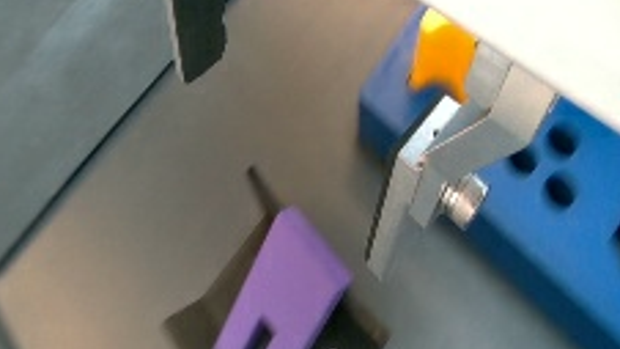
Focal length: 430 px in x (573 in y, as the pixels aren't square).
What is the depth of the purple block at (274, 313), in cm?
28.3
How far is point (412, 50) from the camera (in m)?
0.312
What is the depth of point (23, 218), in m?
0.387
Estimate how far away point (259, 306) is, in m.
0.285
